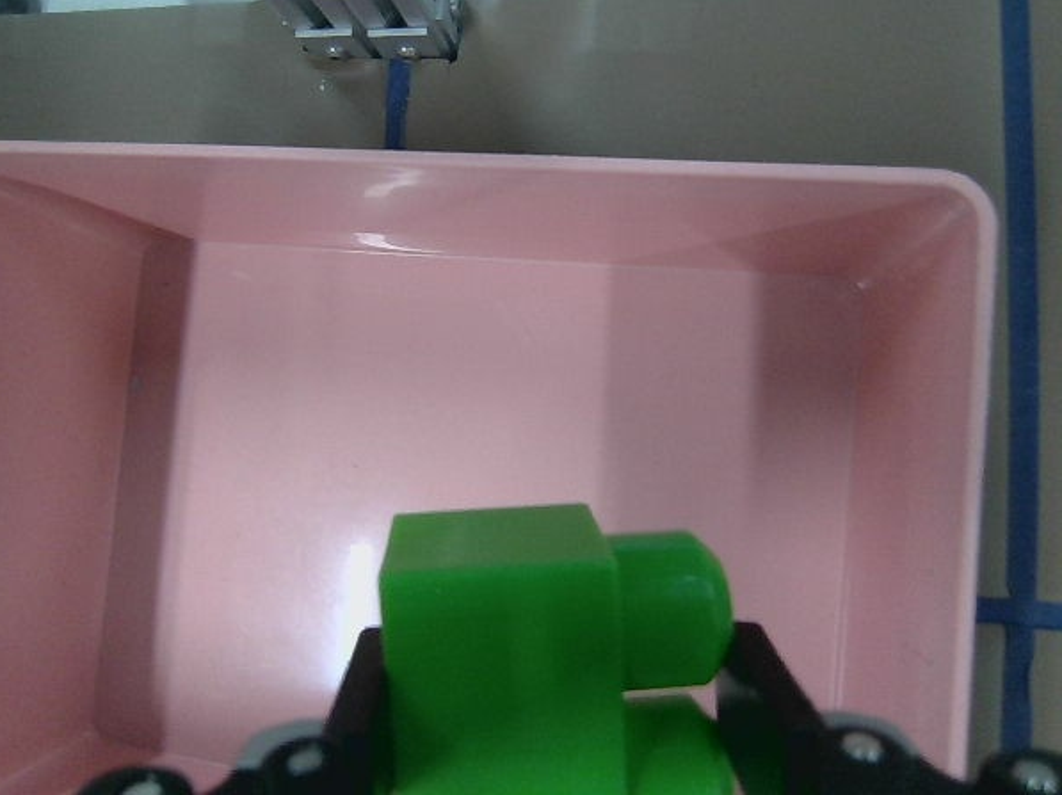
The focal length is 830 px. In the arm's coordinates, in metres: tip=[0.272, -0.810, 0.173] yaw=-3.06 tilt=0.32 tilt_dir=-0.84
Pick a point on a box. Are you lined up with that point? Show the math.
Box: at (205, 360)
Spot straight below the gripper: (557, 665)
Error right in the picture ≈ -0.171 m
Error up in the picture ≈ 0.091 m
Picture right, in the arm's axes = (cos(yaw), sin(yaw)) = (cos(-3.06), sin(-3.06)) = (-0.997, -0.082)
Picture up, in the arm's axes = (-sin(yaw), cos(yaw)) = (0.082, -0.997)
Move = error right × picture right + error up × picture up = -0.171 × (-0.997, -0.082) + 0.091 × (0.082, -0.997) = (0.178, -0.077) m
Goal = tip + move = (0.272, -0.810) + (0.178, -0.077) = (0.450, -0.887) m
Length of the move = √(0.178² + (-0.077)²) = 0.194 m
Lined up (within 0.02 m)? 0.194 ≥ 0.02, so no
